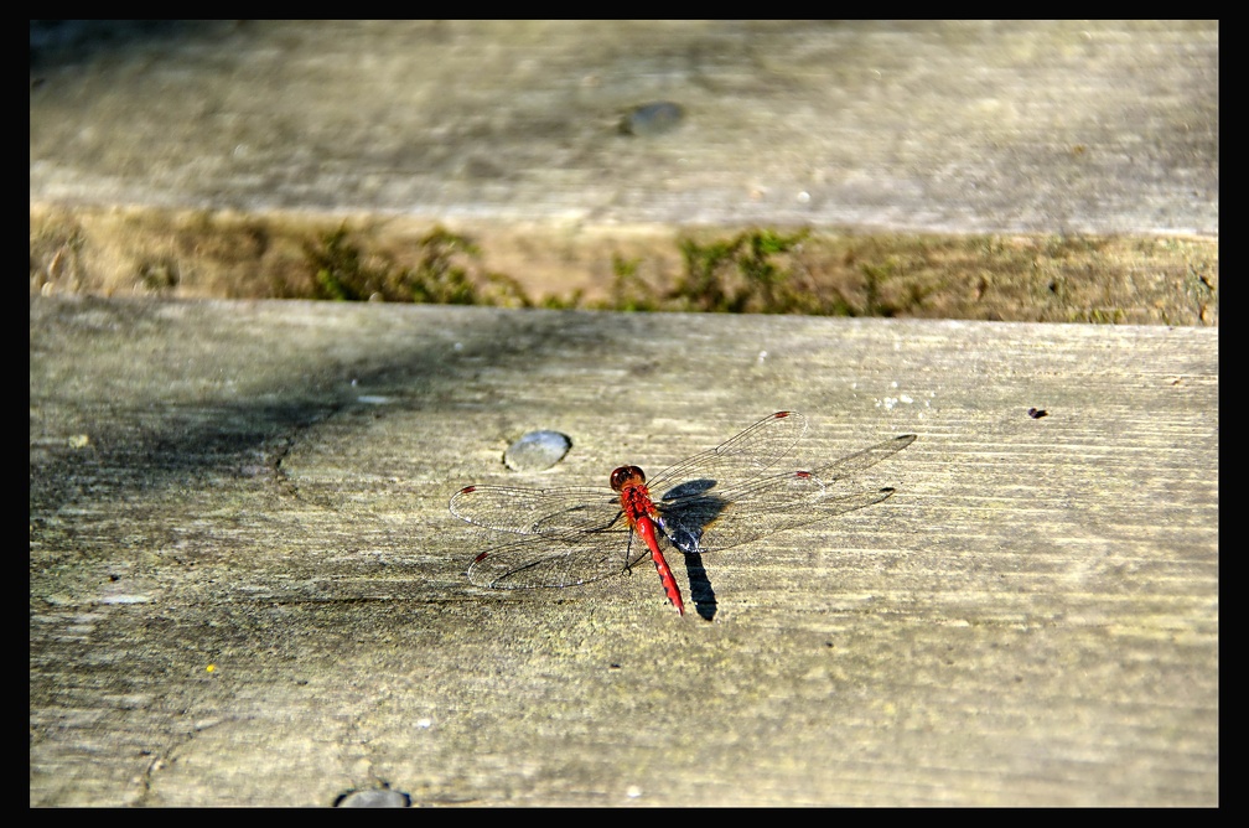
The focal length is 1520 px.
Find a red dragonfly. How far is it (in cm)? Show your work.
Position in the image: (663, 519)
Edges: (468, 568), (915, 438)
Size in pixels = sqrt((915 - 468)**2 + (568 - 438)**2) = 466 px
Physical size ~ 6.4 cm
Depth = focal length * physical size / size in pixels = 1520 * 6.4 / 466 = 20.9 cm
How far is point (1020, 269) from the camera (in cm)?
22.8
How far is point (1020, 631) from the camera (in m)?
0.178
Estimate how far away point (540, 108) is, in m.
0.270
